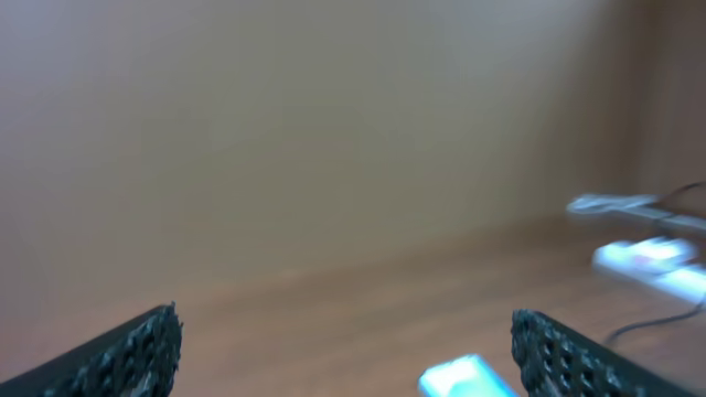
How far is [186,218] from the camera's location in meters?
0.584

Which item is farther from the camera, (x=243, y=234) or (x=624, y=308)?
(x=243, y=234)

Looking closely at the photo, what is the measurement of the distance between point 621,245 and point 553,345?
0.648m

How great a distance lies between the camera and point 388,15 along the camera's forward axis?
0.603 meters

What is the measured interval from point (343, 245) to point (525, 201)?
1.454ft

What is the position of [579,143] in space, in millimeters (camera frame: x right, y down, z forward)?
(529, -130, 831)

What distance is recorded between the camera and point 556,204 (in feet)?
2.812

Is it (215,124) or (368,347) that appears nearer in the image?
(368,347)

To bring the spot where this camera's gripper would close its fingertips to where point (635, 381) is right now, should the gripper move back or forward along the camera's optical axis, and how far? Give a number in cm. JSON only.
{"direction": "back", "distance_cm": 3.5}

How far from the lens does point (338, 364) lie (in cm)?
41.2

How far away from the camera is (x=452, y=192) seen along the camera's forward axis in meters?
0.745

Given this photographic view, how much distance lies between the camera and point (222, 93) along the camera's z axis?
0.551 metres

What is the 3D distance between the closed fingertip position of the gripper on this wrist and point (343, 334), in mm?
393

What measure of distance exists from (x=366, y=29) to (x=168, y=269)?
0.522 metres

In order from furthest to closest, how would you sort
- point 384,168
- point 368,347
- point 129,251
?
1. point 384,168
2. point 129,251
3. point 368,347

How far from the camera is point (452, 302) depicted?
0.516 meters

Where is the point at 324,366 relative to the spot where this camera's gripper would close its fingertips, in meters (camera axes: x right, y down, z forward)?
(-0.032, 0.158, 0.314)

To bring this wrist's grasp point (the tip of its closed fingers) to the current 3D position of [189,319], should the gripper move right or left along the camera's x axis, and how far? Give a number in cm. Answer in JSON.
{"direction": "left", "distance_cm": 23.9}

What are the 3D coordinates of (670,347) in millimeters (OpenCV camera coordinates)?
(359, 169, 402)

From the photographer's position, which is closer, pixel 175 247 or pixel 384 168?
pixel 175 247

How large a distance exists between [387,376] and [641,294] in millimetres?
395

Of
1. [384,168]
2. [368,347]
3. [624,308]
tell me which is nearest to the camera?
[368,347]

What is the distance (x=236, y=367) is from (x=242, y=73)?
1.370 ft

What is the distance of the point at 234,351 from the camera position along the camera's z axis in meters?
0.445

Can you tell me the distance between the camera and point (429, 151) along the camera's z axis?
2.300ft

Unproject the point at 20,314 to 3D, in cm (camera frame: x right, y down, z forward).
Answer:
(-51.0, 17.6, 54.2)

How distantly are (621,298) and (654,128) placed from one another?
2.049 feet
